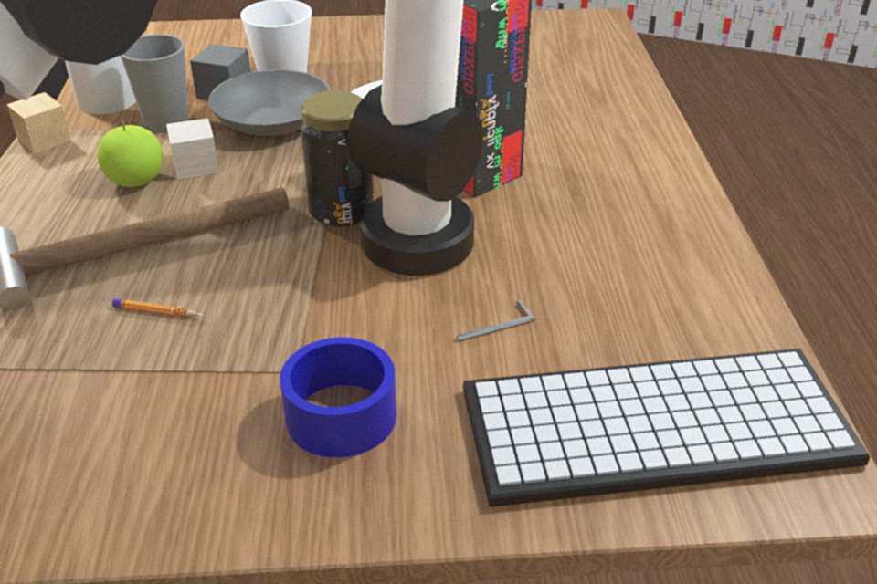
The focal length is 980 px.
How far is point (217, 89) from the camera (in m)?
1.22
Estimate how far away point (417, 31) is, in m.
0.85
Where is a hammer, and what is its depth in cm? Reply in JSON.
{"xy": [122, 240], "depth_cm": 99.1}
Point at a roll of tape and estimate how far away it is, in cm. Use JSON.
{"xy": [339, 422], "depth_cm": 76.0}
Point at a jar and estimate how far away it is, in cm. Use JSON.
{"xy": [332, 160], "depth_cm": 98.5}
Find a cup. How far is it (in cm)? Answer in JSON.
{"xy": [279, 39], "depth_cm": 126.2}
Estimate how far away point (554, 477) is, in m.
0.74
